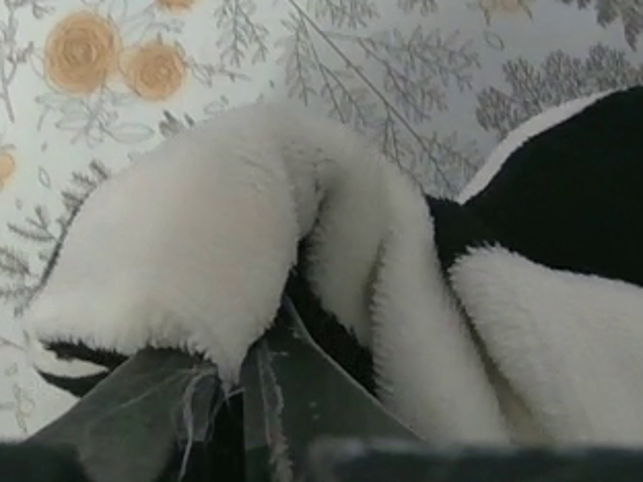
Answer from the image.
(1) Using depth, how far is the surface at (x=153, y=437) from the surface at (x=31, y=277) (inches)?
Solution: 14
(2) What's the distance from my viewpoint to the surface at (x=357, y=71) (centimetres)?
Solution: 38
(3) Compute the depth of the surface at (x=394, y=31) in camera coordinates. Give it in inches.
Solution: 15
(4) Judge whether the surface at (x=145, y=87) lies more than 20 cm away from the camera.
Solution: Yes.
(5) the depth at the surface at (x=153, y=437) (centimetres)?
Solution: 8
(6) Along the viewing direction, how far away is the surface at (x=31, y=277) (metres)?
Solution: 0.40
